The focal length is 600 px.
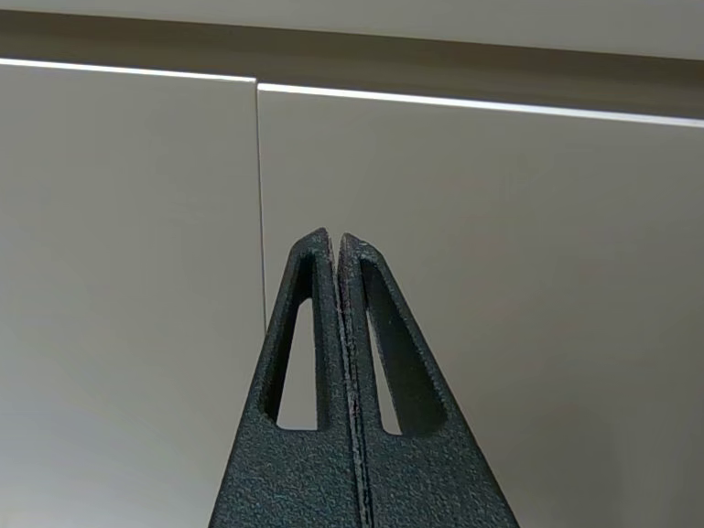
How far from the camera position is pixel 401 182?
0.281 metres

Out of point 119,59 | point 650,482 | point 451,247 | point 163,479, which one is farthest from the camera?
point 163,479

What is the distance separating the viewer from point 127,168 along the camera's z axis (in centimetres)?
28.4

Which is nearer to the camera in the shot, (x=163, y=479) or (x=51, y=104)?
(x=51, y=104)

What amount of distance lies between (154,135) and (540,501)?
40.8 centimetres

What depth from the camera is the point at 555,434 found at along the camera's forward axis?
41.7cm

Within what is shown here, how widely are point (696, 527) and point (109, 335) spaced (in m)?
0.476

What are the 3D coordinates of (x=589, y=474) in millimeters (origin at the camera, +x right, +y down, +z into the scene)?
(171, 154, 453)

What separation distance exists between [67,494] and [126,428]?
0.613 ft

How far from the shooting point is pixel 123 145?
275 millimetres

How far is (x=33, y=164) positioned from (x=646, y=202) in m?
0.293

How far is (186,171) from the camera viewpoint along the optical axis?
0.932 feet

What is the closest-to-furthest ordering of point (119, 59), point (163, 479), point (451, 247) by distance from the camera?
1. point (119, 59)
2. point (451, 247)
3. point (163, 479)

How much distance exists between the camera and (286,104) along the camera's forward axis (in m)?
0.257

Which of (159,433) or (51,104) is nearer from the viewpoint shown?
(51,104)

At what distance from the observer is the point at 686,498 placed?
0.463 meters

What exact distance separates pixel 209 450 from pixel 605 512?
1.057 feet

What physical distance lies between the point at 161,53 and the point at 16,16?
6.6cm

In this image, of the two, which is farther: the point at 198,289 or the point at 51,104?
the point at 198,289

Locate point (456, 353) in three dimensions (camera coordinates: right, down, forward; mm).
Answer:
(61, 54, 364)

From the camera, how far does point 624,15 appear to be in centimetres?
22.6

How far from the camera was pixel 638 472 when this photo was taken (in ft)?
1.457

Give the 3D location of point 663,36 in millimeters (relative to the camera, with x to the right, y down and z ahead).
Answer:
(113, -83, 231)
